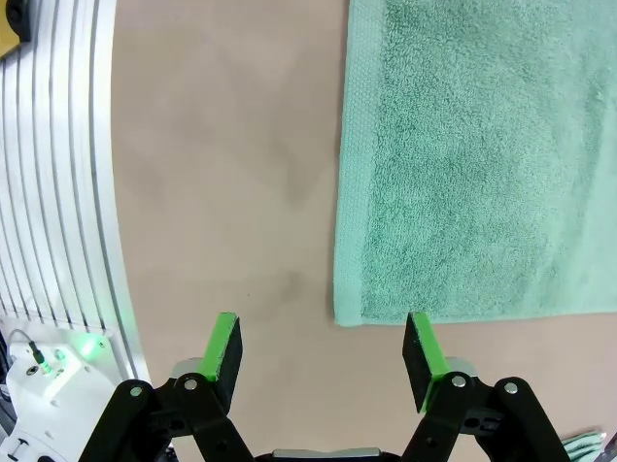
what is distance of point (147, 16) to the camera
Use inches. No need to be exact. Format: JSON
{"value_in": 6}
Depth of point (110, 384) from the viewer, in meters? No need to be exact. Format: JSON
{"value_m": 0.40}
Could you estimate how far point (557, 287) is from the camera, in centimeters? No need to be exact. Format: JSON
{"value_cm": 21}
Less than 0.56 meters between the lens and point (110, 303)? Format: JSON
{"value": true}
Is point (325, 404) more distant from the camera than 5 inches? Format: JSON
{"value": true}
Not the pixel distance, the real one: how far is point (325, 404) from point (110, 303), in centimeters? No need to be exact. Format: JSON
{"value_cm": 29}
